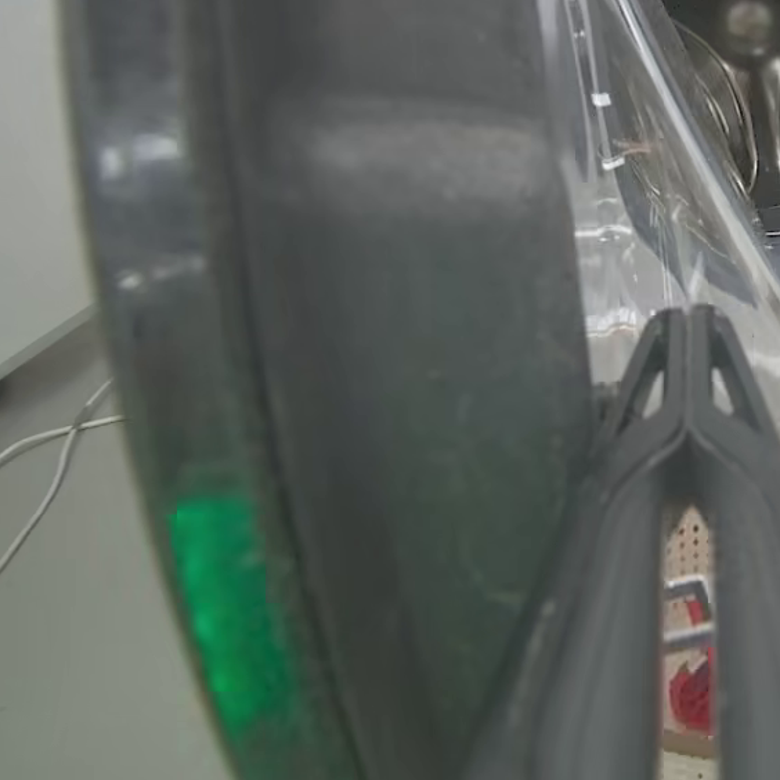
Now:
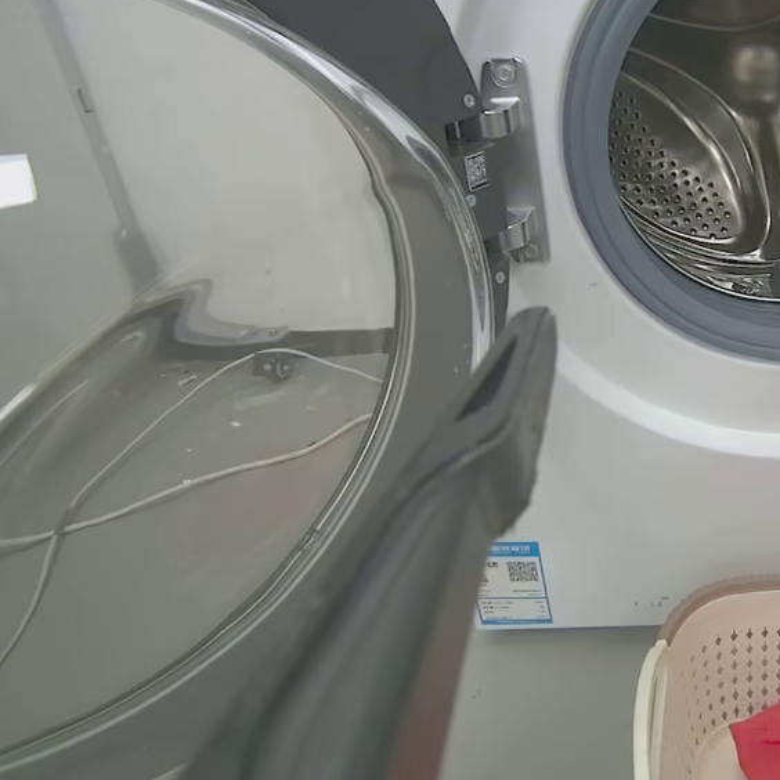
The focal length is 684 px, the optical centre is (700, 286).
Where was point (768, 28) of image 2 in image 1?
out of view
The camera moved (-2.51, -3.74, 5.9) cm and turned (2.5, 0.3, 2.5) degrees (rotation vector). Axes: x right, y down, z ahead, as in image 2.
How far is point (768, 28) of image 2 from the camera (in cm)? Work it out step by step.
Same point in image 1: out of view, so can't triangulate
Depth: about 79.6 cm
